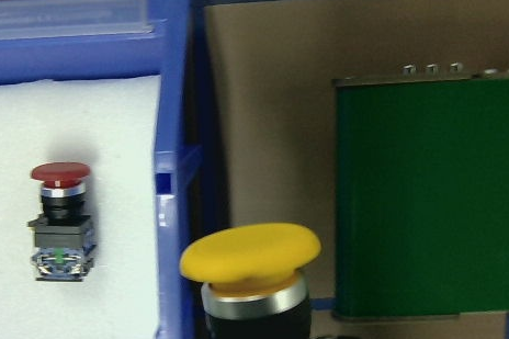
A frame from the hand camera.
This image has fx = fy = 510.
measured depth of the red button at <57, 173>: 33cm
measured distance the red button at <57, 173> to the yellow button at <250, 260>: 22cm
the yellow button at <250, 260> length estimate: 4cm
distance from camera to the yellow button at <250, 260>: 14cm
